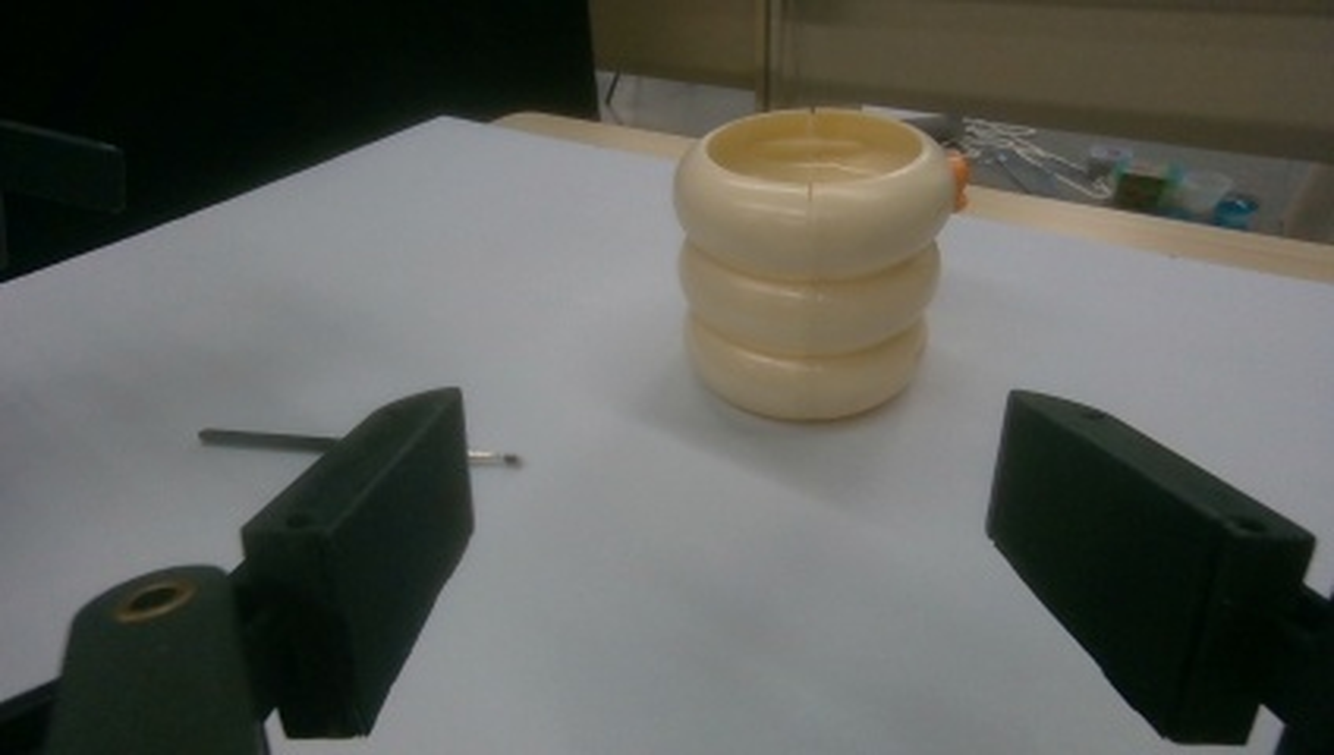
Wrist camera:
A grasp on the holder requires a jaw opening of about 97 millimeters.
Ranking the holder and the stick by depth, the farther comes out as the stick.
